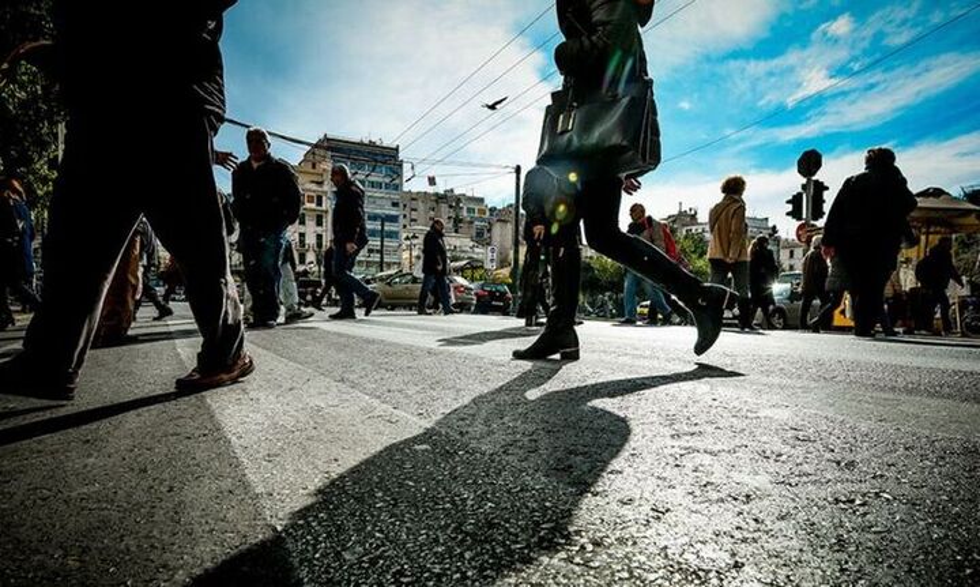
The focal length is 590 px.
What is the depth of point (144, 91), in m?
1.745
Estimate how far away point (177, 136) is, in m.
1.815
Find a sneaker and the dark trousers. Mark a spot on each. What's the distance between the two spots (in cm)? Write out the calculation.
Sneaker: at (217, 376), depth: about 194.9 cm
Dark trousers: at (108, 230), depth: about 179.8 cm
Gap across the image: about 53.2 cm
Depth gap = 194.9 - 179.8 = 15.1 cm
Distance = sqrt(gap across the image^2 + depth gap^2) = sqrt(53.2^2 + 15.1^2) = 55.3 cm
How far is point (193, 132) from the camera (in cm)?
184.7
